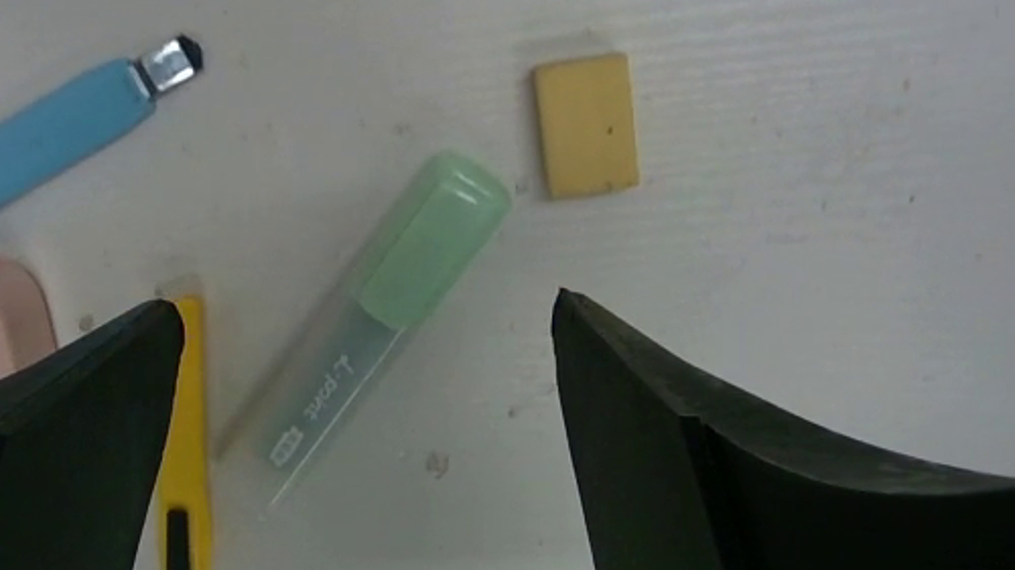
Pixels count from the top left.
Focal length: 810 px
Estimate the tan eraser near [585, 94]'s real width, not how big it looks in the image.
2.2 cm.
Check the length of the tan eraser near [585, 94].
3.3 cm.
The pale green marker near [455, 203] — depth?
20.0 cm.
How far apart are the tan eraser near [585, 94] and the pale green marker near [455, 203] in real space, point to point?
4.1 cm.
